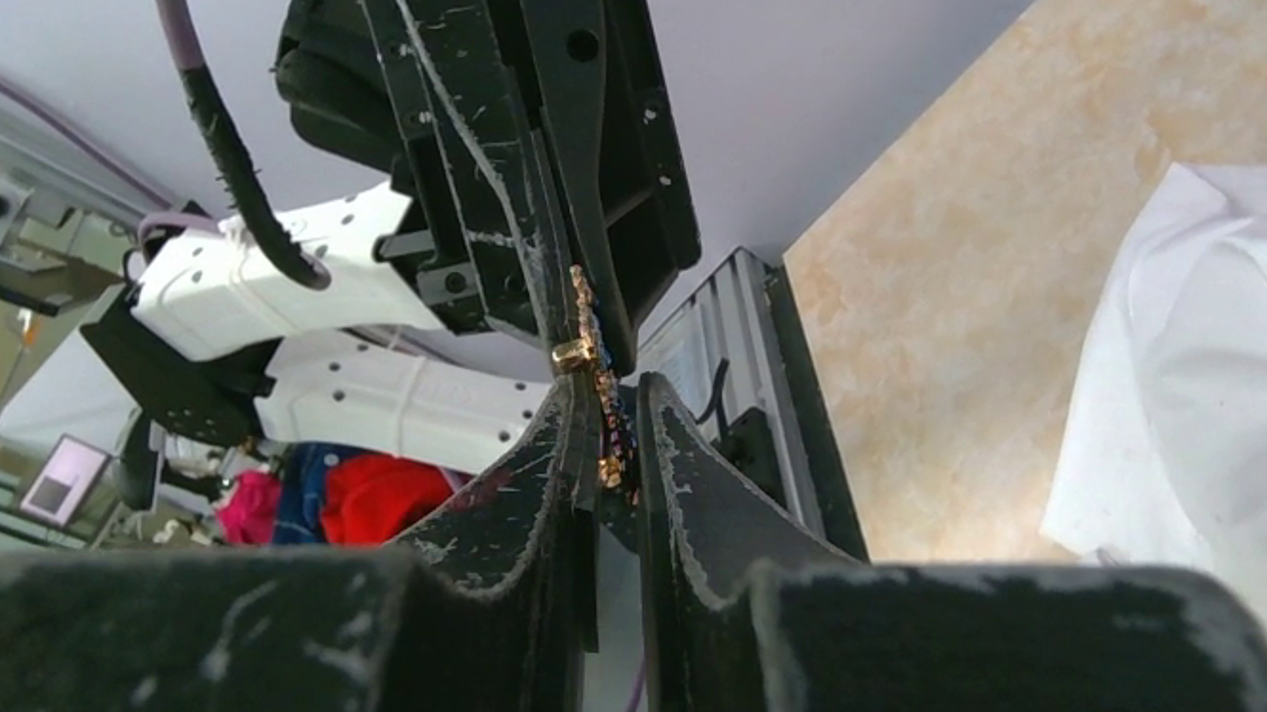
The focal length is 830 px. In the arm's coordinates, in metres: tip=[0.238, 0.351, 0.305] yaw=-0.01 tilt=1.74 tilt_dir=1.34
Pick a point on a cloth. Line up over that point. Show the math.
Cloth: at (1256, 457)
Spot straight below the gripper: (620, 387)
Error right in the image ≈ 0.053 m
Error up in the image ≈ 0.077 m (measured parallel to the ground, though from here the point appears below the landing spot)
Image right, in the arm's axes = (cos(yaw), sin(yaw)) = (cos(-0.01), sin(-0.01)) = (1.000, -0.010)
Image up, in the arm's axes = (-sin(yaw), cos(yaw)) = (0.010, 1.000)
Move = error right × image right + error up × image up = 0.053 × (1.000, -0.010) + 0.077 × (0.010, 1.000) = (0.054, 0.076) m
New position = tip + move = (0.238, 0.351) + (0.054, 0.076) = (0.292, 0.427) m
Distance to move = √(0.054² + 0.076²) = 0.093 m
Already lined up (within 0.02 m)? 0.093 ≥ 0.02, so no
